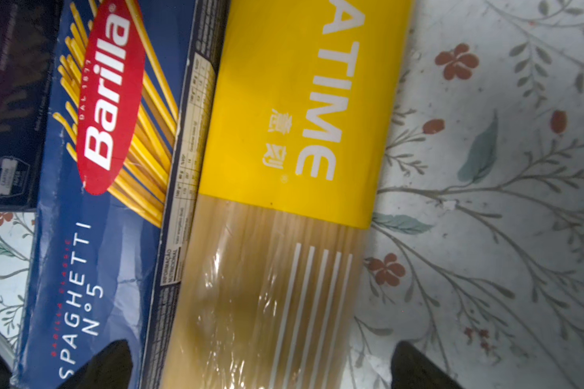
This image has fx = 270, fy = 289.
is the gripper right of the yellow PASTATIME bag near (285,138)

Nope.

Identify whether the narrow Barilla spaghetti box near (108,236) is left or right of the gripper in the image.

Left.

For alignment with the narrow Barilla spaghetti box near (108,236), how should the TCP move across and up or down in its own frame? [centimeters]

Left by 6.4 cm / up by 2.4 cm.

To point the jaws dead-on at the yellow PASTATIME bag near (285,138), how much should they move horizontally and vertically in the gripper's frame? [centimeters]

Right by 1.2 cm / up by 6.1 cm.

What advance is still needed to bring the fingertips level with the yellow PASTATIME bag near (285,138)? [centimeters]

4.9 cm.

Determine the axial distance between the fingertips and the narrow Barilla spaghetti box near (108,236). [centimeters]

3.6 cm.

